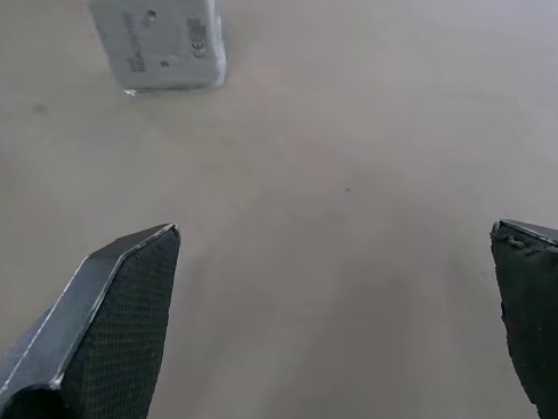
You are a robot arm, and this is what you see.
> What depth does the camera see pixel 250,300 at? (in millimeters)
115 millimeters
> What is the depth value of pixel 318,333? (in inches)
4.2 inches
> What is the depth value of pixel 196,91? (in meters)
0.175 meters
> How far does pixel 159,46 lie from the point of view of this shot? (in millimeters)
170 millimeters
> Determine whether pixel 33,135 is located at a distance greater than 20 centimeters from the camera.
No
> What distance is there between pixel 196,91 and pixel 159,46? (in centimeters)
2.1 centimeters
